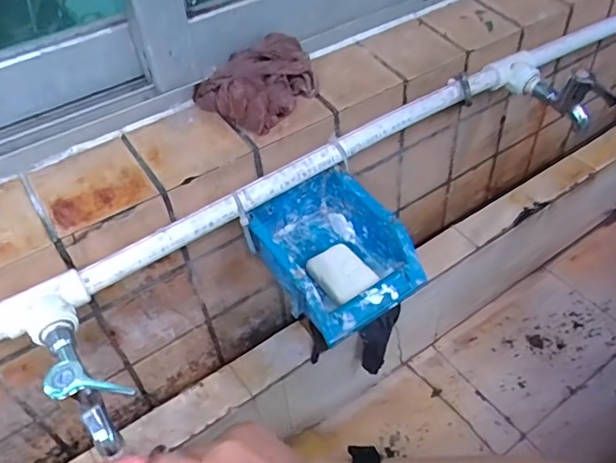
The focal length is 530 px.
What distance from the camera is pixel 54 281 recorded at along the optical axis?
1.547 ft

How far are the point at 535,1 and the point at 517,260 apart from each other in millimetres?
438

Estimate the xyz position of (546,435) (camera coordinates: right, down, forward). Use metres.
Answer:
(0.357, 0.305, 0.789)

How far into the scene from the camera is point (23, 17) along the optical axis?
525 mm

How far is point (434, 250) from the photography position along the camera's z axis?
812 millimetres

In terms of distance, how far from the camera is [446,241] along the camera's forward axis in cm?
81.4

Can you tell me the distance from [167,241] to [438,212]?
0.47 m

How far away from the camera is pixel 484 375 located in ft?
2.81

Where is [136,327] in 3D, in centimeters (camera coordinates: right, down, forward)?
(-19.0, 10.7, 58.4)

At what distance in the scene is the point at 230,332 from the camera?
27.24 inches

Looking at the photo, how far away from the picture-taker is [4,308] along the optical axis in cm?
45.7

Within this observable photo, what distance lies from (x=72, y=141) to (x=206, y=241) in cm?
16.9

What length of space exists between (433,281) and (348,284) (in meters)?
0.29

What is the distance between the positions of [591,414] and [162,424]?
640mm

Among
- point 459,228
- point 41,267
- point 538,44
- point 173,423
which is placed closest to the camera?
point 41,267

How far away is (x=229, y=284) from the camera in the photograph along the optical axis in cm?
64.1

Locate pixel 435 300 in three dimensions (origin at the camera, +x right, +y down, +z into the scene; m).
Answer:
(0.201, 0.109, 0.831)

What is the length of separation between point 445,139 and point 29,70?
1.683 feet

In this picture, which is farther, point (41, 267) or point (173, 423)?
point (173, 423)

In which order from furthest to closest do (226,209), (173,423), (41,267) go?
(173,423), (226,209), (41,267)

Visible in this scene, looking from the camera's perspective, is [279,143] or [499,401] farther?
[499,401]

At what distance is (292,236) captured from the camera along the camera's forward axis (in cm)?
62.9

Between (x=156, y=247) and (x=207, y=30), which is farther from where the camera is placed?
(x=207, y=30)
